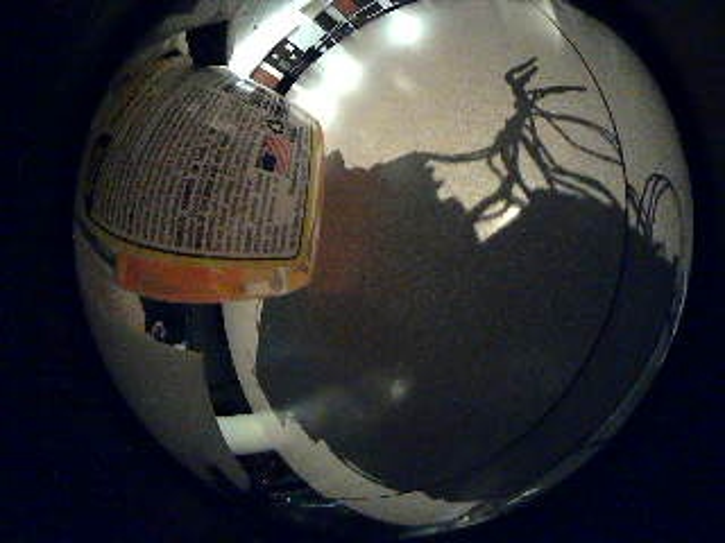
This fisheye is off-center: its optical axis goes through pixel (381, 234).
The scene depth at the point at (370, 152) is 0.075 m.
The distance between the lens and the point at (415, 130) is 0.063 m.
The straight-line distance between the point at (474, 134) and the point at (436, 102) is 0.028 m.
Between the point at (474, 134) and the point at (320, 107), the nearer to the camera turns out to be the point at (474, 134).
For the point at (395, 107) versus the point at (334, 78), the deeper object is the point at (334, 78).
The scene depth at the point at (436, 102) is 0.062 m.
